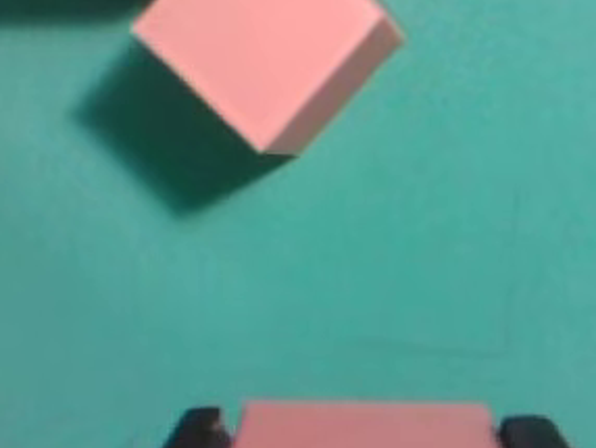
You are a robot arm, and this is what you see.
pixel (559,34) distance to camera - 7 inches
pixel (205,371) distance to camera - 8 inches
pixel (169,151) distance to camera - 8 inches
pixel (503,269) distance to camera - 7 inches
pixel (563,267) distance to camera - 7 inches
